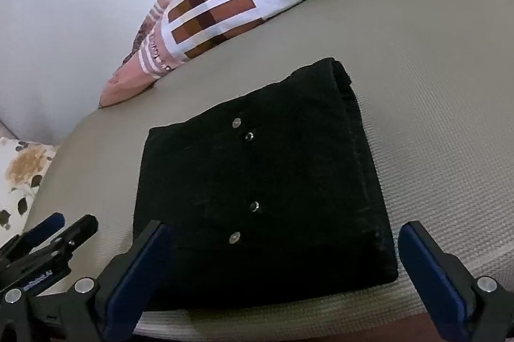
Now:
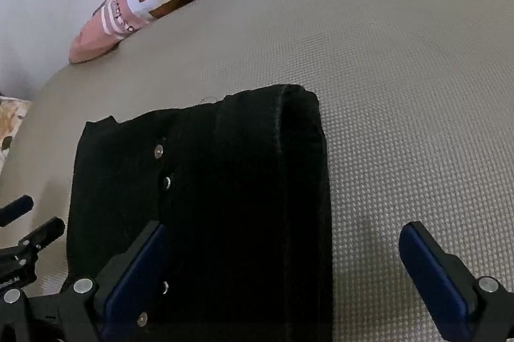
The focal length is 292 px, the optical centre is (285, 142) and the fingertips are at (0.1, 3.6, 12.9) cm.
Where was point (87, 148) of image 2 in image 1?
[157, 143]
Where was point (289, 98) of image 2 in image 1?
[334, 69]
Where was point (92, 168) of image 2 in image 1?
[165, 157]
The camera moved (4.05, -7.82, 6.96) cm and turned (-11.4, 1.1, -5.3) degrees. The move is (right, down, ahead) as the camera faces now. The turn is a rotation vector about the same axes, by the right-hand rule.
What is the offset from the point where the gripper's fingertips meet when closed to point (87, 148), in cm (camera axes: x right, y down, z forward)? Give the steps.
Match in image 1: (157, 143)
Lens distortion: large, but it mostly cancels out here
Corrected for the turn = (157, 143) rotated by (11.4, -1.1, 5.3) degrees = (150, 71)
Shift in y = 71 - 148 = -77 px
Pixels from centre = 71 - 142 = -71 px
Depth = (focal length * move down - pixels from centre * move ahead) / shift = (292 * (-7.82) - (-71) * 6.96) / (-77) = (-2283.44 - (-494.16)) / (-77) = -1789.28 / (-77) = 23.2 cm
Right of the camera ≈ -19.0 cm
Down from the camera ≈ 0.6 cm
From the fingertips = (right, down, depth) - fingertips = (-19.0, 0.6, 23.2) - (0.1, 3.6, 12.9) = (-19.1, -3.0, 10.3) cm
If I closed now, would that point be between the fingertips? no
